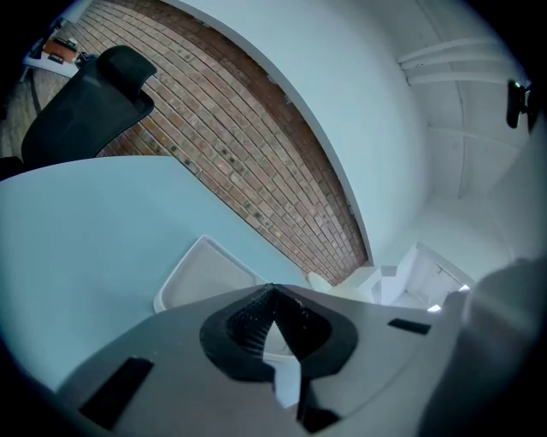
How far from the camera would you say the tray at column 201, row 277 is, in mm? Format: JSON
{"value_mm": 225}
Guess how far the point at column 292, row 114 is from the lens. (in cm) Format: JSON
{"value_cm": 65.4}
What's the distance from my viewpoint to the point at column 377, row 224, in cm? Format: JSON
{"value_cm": 106.4}
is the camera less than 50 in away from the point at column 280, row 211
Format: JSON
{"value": true}
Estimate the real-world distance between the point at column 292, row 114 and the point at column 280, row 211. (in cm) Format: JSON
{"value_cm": 63.3}
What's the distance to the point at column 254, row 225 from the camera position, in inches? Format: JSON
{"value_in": 34.7}
